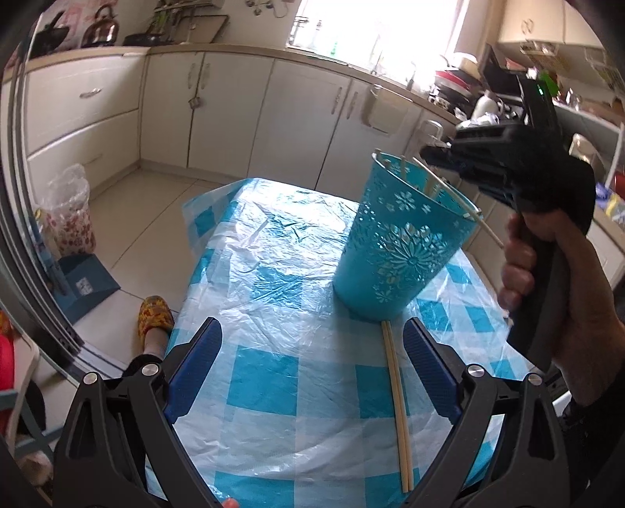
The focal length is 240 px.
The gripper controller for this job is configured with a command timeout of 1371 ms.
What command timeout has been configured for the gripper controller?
The command timeout is configured at 1371 ms.
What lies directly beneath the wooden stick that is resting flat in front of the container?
A checked plastic table covering
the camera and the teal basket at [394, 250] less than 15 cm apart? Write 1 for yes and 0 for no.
0
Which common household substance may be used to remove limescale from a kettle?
White vinegar
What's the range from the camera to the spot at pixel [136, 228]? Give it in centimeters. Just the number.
81.7
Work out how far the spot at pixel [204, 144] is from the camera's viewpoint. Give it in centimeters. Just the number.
109.3
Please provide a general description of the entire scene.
The scene shows a kitchen with pale cabinets along the walls and a bright window above the counter. In the foreground, a table with a blue and white checked cover holds a turquoise perforated container and wooden sticks. A hand on the right holds a black device, while two dark gripper fingers extend into view from the bottom.
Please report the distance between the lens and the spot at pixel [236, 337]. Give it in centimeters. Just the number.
19.7
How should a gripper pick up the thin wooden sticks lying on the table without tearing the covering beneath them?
Pinch them gently across their narrow width
